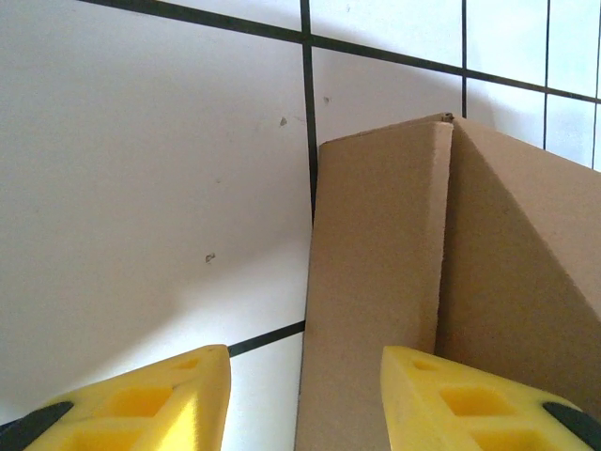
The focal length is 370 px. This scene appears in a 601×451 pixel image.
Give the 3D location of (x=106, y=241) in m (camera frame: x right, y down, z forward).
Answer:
(-0.049, 0.004, 0.094)

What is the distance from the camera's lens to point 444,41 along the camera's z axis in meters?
0.173

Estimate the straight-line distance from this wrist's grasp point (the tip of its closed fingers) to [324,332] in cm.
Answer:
3.2

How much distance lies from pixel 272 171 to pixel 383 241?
4.3cm

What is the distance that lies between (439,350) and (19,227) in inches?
4.15

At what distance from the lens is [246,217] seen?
0.387 ft

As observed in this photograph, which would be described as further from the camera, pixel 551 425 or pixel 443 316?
pixel 443 316

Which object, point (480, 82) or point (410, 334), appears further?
point (480, 82)

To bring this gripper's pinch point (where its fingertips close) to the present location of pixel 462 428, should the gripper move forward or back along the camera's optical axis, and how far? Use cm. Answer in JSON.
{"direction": "back", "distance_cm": 3.7}

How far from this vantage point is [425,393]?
2.61 inches

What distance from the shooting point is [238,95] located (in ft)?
0.371

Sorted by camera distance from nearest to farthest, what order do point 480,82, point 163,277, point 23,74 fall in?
1. point 23,74
2. point 163,277
3. point 480,82

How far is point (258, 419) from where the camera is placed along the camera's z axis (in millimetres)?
127

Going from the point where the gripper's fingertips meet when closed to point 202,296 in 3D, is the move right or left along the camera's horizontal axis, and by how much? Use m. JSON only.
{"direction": "left", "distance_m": 0.030}

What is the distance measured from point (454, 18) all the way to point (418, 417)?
0.593ft

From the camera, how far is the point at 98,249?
0.307 feet

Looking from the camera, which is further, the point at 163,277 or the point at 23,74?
the point at 163,277

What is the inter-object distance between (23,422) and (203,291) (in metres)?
0.056

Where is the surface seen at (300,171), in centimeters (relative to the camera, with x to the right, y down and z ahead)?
(0.1, -1.9, 12.9)

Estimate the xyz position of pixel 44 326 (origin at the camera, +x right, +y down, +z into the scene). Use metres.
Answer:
(-0.061, 0.024, 0.088)

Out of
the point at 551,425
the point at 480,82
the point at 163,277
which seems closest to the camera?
the point at 551,425

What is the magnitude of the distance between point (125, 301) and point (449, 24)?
181 mm

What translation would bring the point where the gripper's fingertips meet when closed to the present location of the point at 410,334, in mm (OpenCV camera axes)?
(27, -7, 2)

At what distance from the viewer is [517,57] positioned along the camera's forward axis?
217 millimetres

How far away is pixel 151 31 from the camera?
3.81 inches

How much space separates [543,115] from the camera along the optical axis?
243 millimetres

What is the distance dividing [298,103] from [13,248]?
90mm
